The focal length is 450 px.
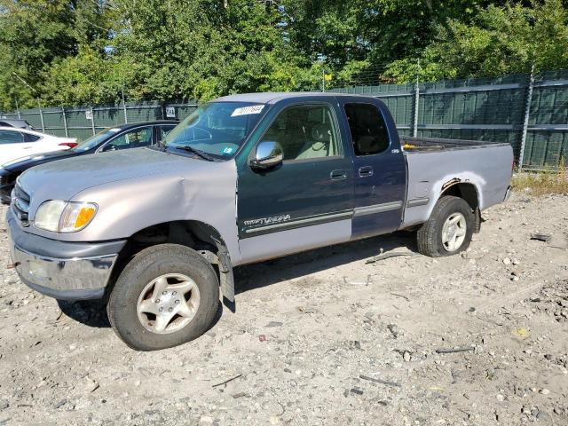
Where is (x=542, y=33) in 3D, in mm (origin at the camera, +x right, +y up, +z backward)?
(6029, 4188, -10594)

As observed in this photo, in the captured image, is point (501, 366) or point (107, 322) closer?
point (501, 366)

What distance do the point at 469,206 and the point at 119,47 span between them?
2193 cm

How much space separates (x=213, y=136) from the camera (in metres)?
4.08

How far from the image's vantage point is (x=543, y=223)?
666 centimetres

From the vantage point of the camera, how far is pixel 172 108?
62.3 feet

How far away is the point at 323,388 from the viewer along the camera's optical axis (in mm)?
3027

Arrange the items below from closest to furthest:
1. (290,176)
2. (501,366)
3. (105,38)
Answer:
1. (501,366)
2. (290,176)
3. (105,38)

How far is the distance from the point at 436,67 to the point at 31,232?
45.5 ft

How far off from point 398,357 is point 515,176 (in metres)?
8.26

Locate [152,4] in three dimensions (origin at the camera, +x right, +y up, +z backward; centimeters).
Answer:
(-587, 927, -2025)

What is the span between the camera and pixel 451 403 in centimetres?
287

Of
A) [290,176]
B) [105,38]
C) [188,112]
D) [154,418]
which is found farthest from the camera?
[105,38]

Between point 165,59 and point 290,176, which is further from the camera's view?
point 165,59

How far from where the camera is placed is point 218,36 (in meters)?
20.3

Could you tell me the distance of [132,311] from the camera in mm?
3271

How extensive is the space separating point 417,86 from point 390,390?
10.9m

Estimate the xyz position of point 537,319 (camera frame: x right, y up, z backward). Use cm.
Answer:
(218, -92, -392)

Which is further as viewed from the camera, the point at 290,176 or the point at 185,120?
the point at 185,120

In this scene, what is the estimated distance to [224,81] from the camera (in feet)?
59.4

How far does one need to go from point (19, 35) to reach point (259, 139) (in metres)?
33.7

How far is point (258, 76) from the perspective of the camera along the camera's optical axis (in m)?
17.6

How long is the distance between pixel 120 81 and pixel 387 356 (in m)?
21.6
